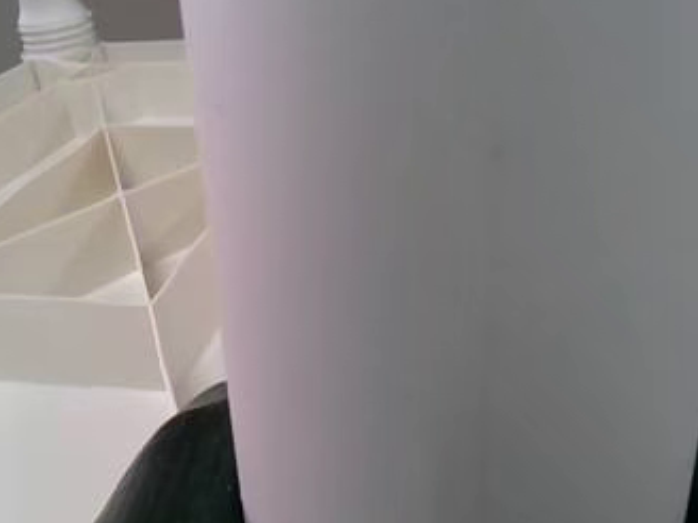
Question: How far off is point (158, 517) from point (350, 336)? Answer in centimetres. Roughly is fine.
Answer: About 2 cm

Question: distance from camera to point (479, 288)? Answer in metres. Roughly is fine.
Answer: About 0.05 m

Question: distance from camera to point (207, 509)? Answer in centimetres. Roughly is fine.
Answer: About 6 cm

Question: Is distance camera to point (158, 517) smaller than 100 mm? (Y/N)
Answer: Y

